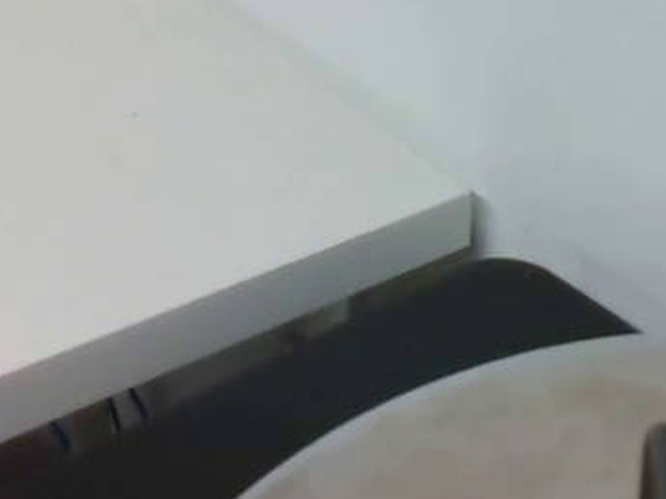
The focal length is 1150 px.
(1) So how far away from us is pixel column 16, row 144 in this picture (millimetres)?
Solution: 627
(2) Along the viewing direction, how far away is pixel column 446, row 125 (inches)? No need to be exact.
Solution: 23
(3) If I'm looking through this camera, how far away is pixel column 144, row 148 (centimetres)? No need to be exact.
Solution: 62
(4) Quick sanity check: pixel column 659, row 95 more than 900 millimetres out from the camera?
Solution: nope
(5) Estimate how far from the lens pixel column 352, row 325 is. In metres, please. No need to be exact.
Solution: 0.50
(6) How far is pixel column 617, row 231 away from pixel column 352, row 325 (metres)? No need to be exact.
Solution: 0.12
